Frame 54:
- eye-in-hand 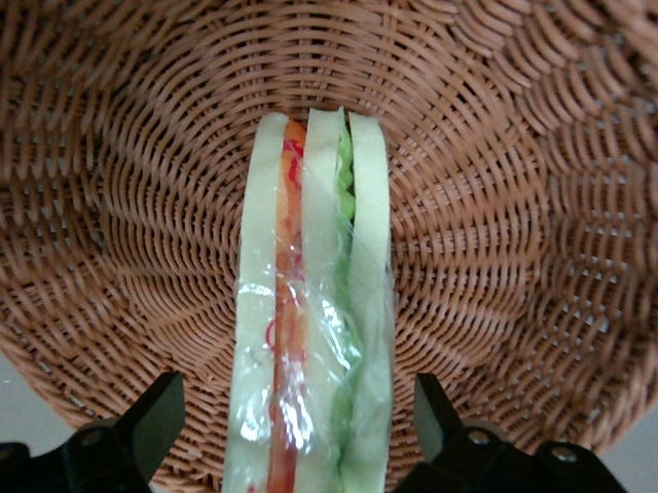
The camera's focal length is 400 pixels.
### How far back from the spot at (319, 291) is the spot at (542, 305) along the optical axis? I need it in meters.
0.060

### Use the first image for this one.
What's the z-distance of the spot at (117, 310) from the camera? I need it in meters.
0.217

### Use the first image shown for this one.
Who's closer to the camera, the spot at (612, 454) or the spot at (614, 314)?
spot at (614, 314)

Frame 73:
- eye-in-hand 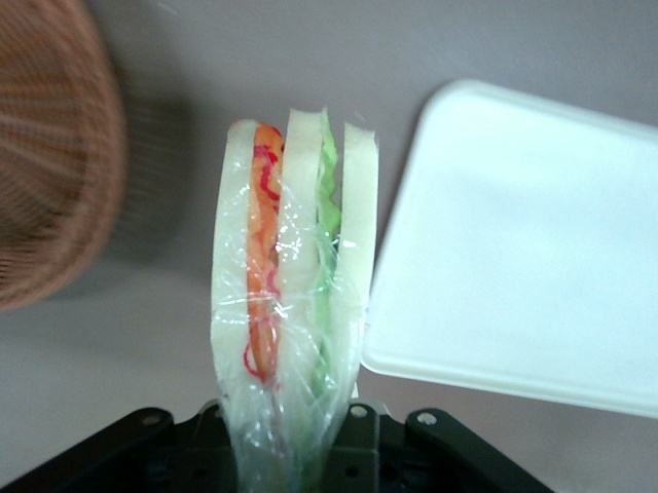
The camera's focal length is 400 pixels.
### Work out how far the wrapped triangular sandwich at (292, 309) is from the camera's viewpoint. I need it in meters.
0.103

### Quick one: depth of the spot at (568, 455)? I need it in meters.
0.458

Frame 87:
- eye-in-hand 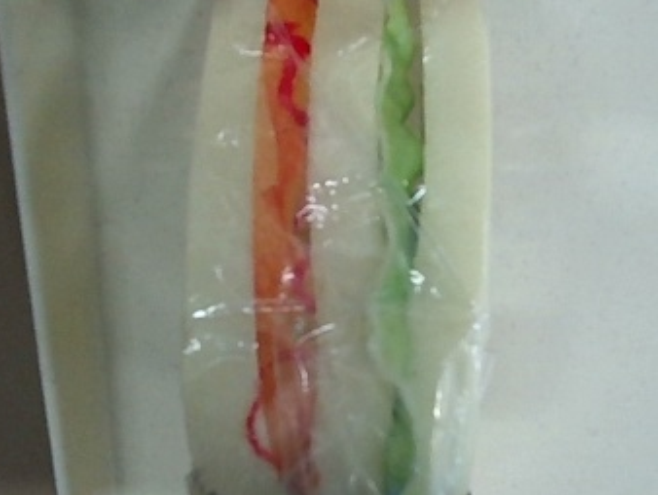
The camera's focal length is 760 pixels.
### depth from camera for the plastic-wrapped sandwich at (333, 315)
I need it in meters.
0.105

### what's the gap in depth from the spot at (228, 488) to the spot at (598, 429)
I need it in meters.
0.094

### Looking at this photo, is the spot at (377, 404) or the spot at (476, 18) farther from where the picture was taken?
spot at (476, 18)

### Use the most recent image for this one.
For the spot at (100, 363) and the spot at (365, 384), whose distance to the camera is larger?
spot at (100, 363)

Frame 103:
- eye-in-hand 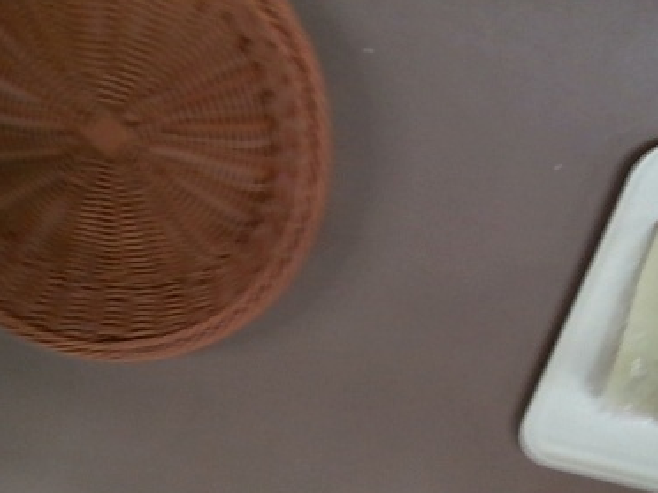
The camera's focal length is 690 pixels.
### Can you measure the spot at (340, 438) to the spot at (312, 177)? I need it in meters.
0.235

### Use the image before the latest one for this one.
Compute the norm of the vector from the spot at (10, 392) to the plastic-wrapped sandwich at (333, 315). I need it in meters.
0.118

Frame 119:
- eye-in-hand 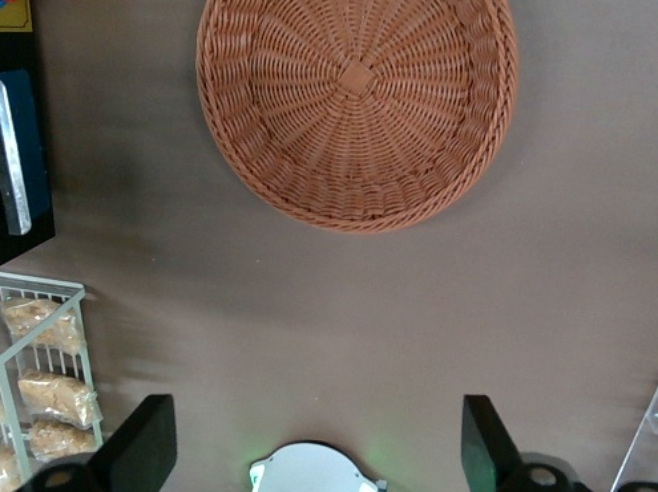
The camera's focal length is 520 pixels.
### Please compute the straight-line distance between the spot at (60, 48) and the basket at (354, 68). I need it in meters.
0.317

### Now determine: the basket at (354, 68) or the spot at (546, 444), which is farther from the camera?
spot at (546, 444)

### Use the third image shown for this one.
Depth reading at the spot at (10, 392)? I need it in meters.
0.192

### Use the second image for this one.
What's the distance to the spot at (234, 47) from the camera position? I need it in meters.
0.276

